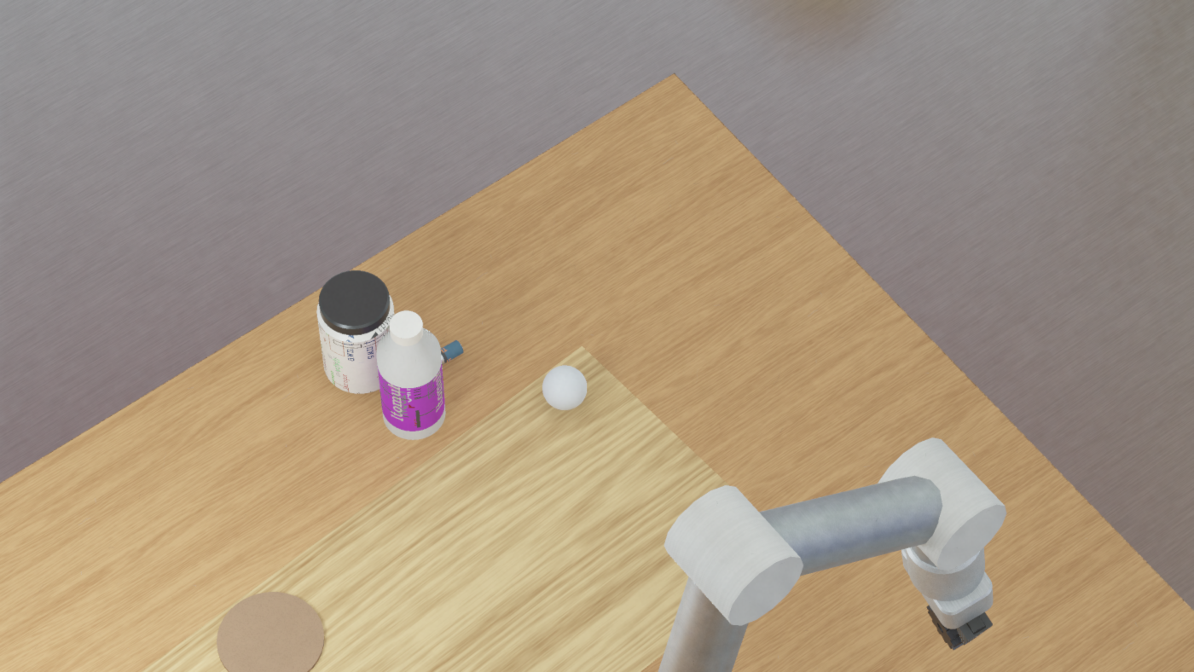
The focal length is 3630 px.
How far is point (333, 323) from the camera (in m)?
3.34
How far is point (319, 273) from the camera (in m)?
4.52
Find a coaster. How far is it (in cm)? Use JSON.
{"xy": [270, 634], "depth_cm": 328.8}
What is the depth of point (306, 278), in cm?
451.2
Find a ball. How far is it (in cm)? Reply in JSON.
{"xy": [565, 387], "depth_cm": 339.1}
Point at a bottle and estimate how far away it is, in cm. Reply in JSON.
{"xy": [410, 378], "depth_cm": 331.8}
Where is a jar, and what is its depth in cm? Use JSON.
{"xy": [353, 328], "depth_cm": 334.1}
